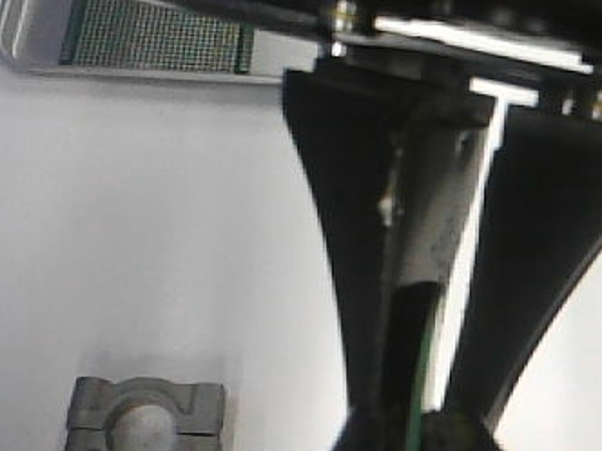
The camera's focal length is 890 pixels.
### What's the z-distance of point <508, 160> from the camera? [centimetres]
around 13.2 cm

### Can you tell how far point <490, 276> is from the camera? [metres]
around 0.138 m

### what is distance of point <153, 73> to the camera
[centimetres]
around 39.2 cm

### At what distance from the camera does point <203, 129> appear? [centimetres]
around 38.5 cm

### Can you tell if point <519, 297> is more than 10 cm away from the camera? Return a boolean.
true

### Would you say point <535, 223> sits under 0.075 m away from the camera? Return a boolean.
false

